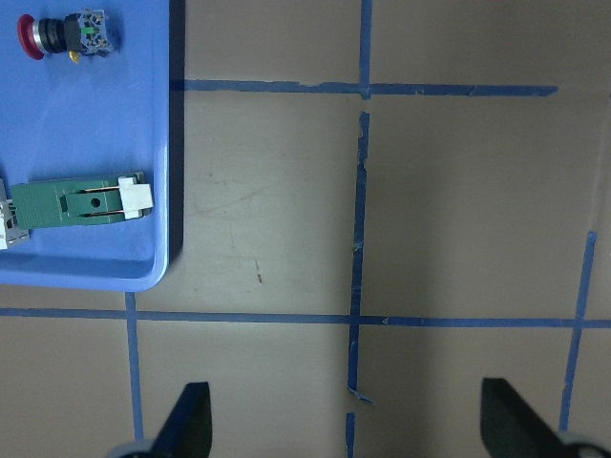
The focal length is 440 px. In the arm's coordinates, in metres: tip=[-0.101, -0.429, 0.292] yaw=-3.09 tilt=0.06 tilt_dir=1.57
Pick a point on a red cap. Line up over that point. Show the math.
Red cap: pixel (24, 26)
Where the gripper would land: (323, 237)
Gap right in the image ≈ -0.259 m
Gap up in the image ≈ 0.201 m
Image right, in the arm's axes = (cos(yaw), sin(yaw)) = (cos(-3.09), sin(-3.09)) = (-0.999, -0.052)
Image up, in the arm's axes = (-sin(yaw), cos(yaw)) = (0.052, -0.999)
Move = gap right · image right + gap up · image up = -0.259 · (-0.999, -0.052) + 0.201 · (0.052, -0.999) = (0.269, -0.187) m
Goal = tip + move = (-0.101, -0.429) + (0.269, -0.187) = (0.168, -0.616) m
Length of the move = √(0.269² + (-0.187)²) = 0.328 m
Lined up to begin with (within 0.02 m)? 0.328 ≥ 0.02, so no
